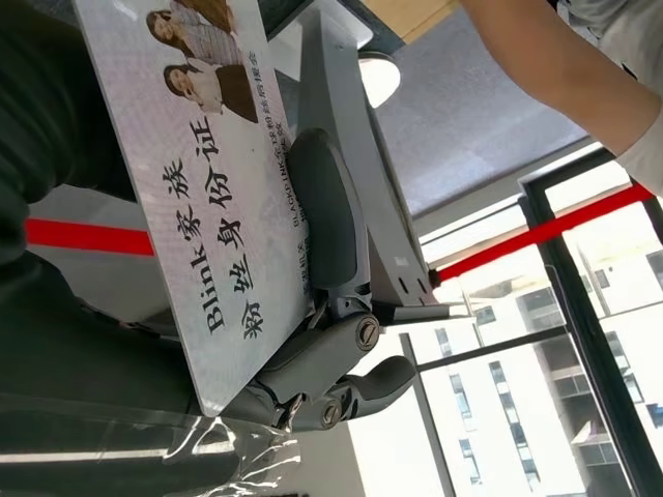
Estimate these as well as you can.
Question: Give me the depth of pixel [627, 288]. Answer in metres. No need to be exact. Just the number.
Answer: 3.0

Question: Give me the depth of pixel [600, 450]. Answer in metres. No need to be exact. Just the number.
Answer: 2.9

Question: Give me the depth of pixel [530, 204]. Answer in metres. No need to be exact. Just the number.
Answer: 3.3

